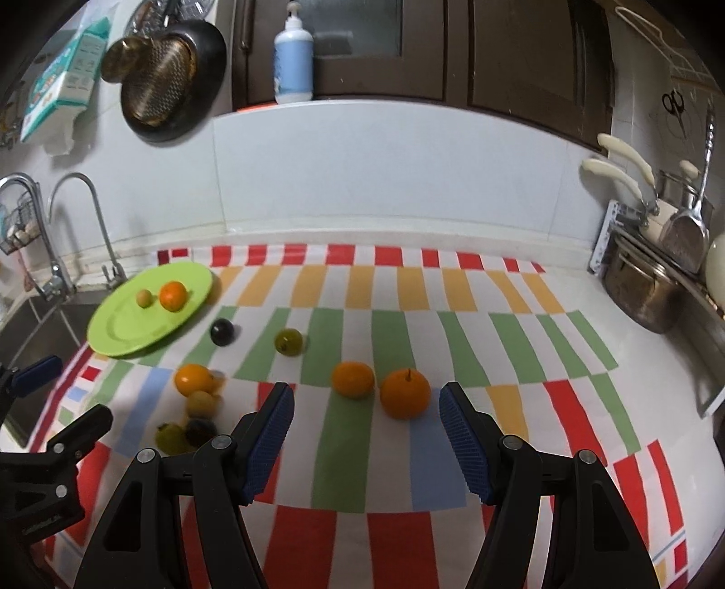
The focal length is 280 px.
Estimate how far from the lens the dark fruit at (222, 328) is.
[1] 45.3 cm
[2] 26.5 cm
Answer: [2]
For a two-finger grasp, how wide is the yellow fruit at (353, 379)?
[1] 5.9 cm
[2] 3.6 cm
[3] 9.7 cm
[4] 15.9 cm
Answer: [2]
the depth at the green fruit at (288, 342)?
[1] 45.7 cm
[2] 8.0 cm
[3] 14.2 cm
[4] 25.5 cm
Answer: [4]
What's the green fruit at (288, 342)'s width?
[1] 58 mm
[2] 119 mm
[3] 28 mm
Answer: [3]
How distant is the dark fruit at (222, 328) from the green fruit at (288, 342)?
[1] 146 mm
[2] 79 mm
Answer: [2]
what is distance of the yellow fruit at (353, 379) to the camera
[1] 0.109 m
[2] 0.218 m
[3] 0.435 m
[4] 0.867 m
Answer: [2]
